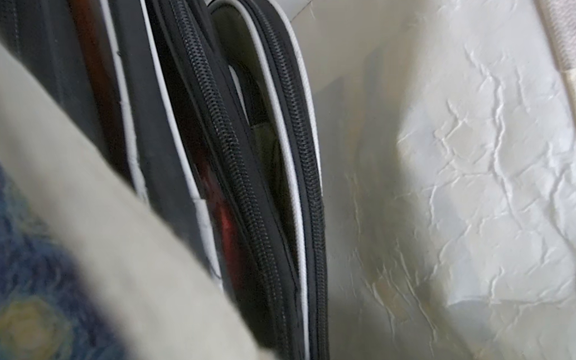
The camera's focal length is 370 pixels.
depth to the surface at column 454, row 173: 20 centimeters.
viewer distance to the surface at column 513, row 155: 18 centimeters.
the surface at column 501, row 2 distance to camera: 18 centimeters.
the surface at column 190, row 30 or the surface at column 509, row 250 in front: The surface at column 190, row 30.
